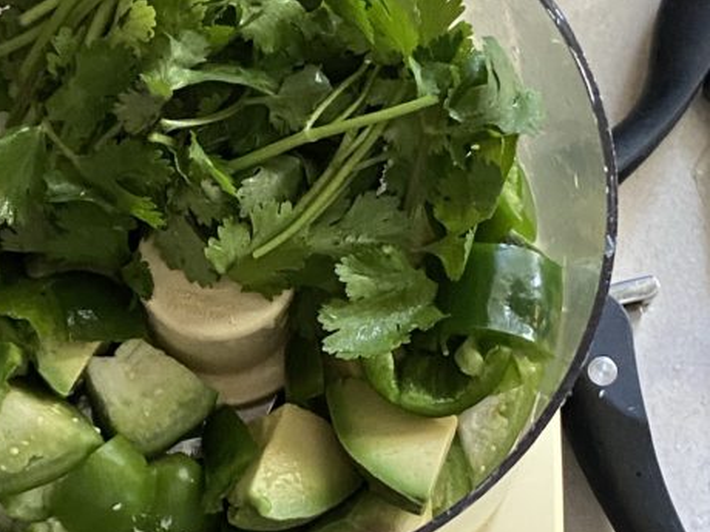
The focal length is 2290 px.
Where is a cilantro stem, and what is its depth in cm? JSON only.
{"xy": [329, 131], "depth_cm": 58.0}
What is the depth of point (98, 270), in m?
0.61
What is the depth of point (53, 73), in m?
0.59
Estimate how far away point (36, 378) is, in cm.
60.8
